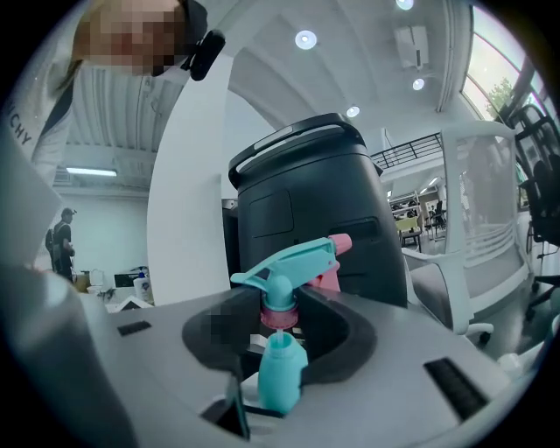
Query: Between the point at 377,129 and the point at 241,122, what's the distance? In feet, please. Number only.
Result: 17.3
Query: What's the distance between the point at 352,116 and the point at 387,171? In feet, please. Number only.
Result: 8.9
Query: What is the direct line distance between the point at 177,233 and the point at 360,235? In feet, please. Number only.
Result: 1.6
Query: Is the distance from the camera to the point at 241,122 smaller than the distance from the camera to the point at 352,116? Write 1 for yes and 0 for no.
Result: 1
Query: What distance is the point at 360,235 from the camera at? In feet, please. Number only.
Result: 0.9
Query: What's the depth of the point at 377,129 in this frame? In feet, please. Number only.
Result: 12.6
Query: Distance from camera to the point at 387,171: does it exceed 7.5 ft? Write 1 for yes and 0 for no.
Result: 1
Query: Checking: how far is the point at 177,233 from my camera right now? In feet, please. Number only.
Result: 1.1
